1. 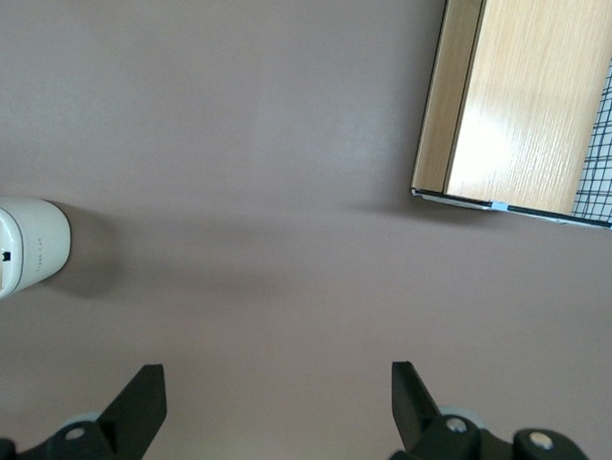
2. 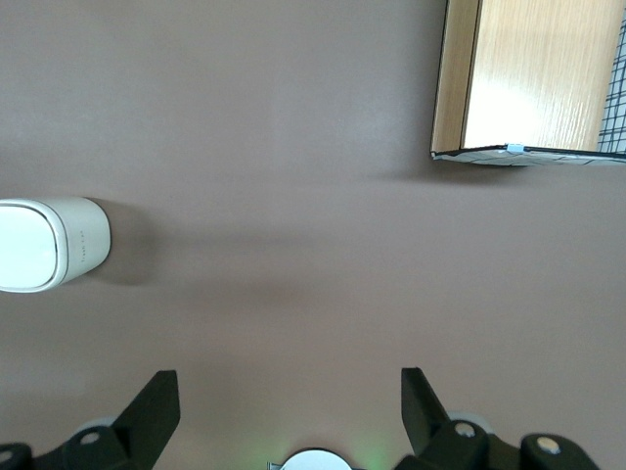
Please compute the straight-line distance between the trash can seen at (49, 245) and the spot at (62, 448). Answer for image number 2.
About 0.512 metres.

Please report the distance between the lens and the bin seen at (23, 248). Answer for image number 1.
The camera is 0.495 metres from the bin seen at (23, 248).

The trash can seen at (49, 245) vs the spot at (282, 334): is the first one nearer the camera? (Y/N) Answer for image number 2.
Y

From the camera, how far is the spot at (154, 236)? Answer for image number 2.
Roughly 0.637 metres.

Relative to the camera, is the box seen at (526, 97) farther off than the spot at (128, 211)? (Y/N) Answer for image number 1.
N

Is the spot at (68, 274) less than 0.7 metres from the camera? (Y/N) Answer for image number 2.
Y

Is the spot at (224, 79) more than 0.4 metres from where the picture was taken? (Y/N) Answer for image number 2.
Y

